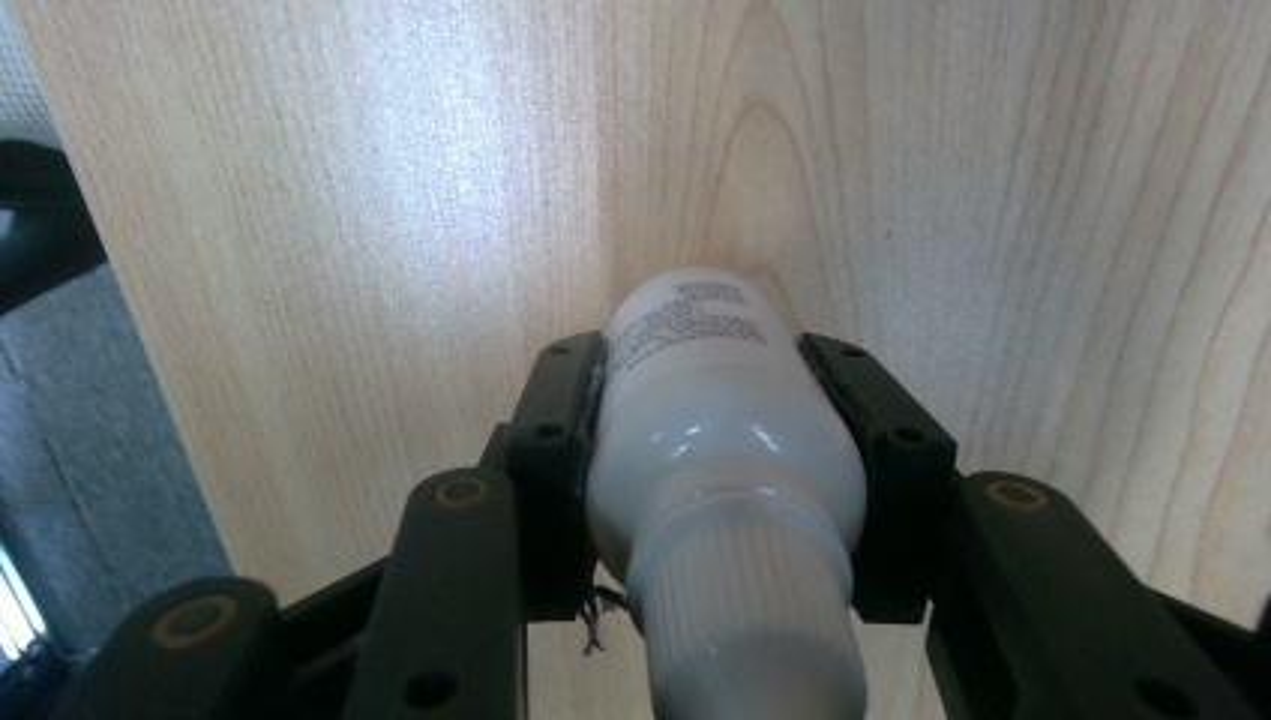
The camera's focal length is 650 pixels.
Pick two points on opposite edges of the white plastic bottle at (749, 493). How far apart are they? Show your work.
True size ≈ 3.1 cm
Edge pixels: (589, 493), (864, 493)
Apparent size = 864 - 589 = 275 px
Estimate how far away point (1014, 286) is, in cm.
12.4
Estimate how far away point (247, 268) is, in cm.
12.6
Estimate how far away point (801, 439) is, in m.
0.07
